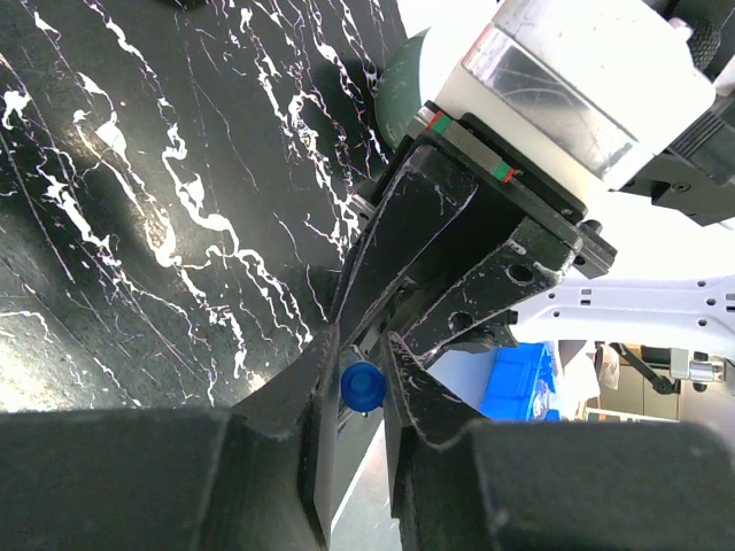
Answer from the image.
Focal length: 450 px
Operator: Is the spot at <627, 216> more in the foreground than the spot at <581, 32>?
Robot: No.
Operator: I want to know how far the spot at <14, 338> is from the spot at <642, 191>. Round it.
Robot: Roughly 12 inches.
Operator: For this image, is the spot at <125, 271> less than 20 inches away from the camera?
Robot: Yes.
Operator: Report the depth value at the spot at <642, 191>. Round it.
Robot: Roughly 8 inches.
Operator: am i right that the spot at <541, 203> is further from camera than the spot at <14, 338>
Robot: No.
Operator: depth from camera for the spot at <233, 279>
Round it.
Robot: Roughly 14 inches.
Operator: Taking depth into account, what's the distance between the spot at <233, 279> and the spot at <581, 32>? Round it.
Robot: Roughly 12 inches.
